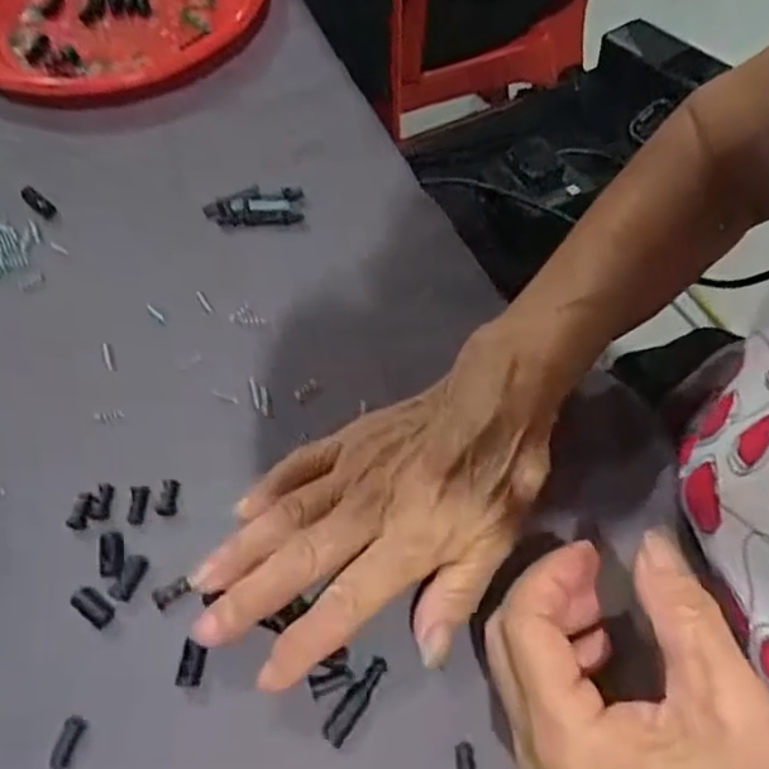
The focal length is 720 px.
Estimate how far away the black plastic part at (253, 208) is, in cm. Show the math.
Endpoints: (202, 207), (302, 207)
Physical size ≈ 5.9 cm
Size in the image = 302 - 202 = 100 px
Depth = focal length × physical size / size in the image = 720 × 5.9 / 100 = 42.5 cm
